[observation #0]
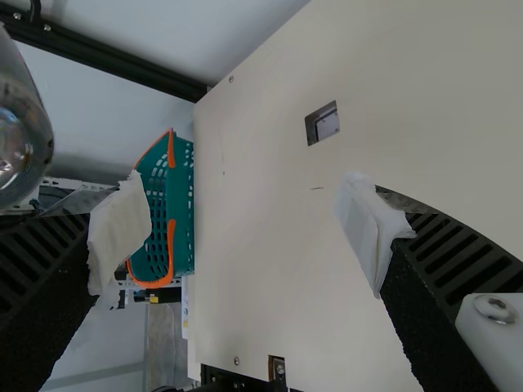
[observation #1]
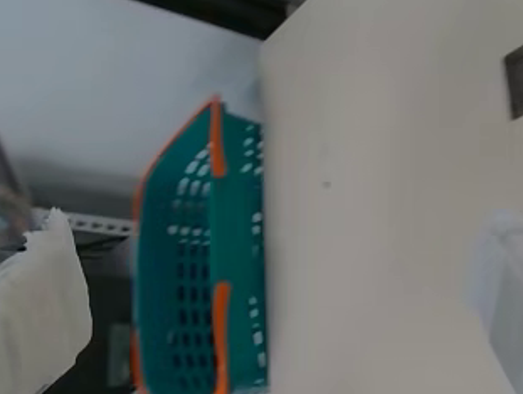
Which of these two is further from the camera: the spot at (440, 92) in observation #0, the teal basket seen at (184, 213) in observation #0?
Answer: teal basket seen at (184, 213) in observation #0
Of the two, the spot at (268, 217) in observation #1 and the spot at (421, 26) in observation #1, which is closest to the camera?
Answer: spot at (421, 26) in observation #1
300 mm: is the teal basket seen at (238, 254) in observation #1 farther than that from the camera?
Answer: Yes.
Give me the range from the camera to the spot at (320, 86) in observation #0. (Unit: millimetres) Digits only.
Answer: 495
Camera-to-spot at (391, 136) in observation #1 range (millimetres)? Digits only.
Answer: 590
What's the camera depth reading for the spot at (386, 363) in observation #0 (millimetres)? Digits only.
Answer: 369
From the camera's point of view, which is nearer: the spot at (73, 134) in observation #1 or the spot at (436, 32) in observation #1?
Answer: spot at (436, 32) in observation #1
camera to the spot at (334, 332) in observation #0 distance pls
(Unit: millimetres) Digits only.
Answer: 427
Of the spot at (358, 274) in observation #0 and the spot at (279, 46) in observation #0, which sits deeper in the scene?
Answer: spot at (279, 46) in observation #0
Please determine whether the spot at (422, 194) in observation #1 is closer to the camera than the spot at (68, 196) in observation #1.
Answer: Yes.
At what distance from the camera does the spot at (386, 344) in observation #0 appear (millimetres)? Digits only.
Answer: 372
